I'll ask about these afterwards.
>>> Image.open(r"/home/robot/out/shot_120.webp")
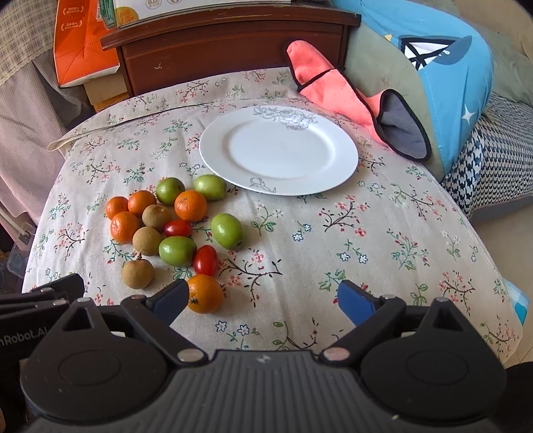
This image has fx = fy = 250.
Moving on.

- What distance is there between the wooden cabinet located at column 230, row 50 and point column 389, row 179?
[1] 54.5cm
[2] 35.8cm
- 2
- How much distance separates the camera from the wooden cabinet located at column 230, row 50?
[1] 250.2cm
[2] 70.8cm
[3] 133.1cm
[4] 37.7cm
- 4
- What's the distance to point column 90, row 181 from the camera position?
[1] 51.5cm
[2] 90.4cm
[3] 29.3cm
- 3
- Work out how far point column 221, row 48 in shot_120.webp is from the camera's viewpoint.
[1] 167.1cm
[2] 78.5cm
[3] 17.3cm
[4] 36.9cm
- 4
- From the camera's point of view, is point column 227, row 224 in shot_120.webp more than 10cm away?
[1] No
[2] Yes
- 2
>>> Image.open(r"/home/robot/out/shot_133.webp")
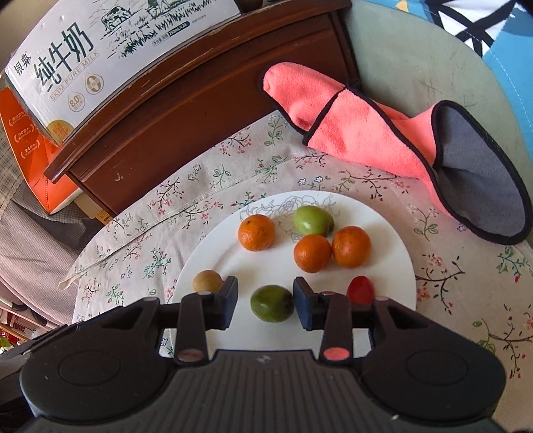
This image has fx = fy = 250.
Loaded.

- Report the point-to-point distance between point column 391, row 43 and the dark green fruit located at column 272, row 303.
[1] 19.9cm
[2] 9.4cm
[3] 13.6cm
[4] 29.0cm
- 4
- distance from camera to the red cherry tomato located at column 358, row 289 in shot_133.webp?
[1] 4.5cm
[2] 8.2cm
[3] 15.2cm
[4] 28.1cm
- 3
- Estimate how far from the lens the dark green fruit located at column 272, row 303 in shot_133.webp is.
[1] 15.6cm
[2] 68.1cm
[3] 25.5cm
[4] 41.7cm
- 1
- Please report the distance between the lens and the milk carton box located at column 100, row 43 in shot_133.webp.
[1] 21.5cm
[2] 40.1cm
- 1
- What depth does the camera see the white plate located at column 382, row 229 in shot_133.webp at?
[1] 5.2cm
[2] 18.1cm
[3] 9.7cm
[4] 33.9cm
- 2
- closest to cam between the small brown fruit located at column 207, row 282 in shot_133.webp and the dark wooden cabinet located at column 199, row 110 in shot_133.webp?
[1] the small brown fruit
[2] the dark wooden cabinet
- 1
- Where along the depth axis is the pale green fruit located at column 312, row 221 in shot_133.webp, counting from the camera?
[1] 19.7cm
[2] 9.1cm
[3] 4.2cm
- 1
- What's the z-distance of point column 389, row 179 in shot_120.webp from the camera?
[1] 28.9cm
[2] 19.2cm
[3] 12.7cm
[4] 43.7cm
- 1
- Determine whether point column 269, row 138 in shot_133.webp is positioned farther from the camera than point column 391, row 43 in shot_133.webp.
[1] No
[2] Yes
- 2
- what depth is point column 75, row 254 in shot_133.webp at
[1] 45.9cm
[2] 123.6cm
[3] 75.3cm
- 1
